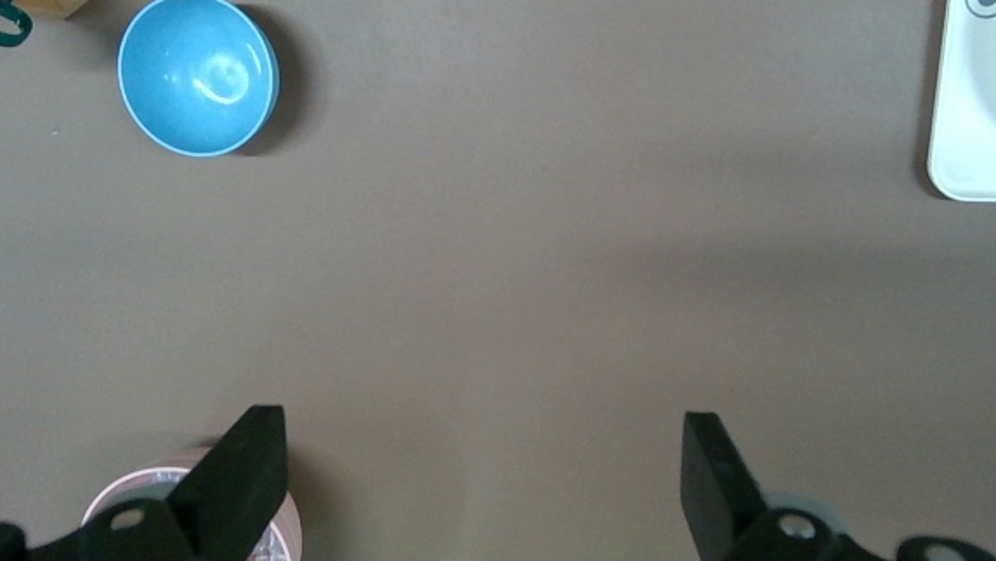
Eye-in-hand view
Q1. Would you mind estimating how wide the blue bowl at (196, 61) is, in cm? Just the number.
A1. 13.1

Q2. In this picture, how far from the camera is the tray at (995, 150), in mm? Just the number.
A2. 573

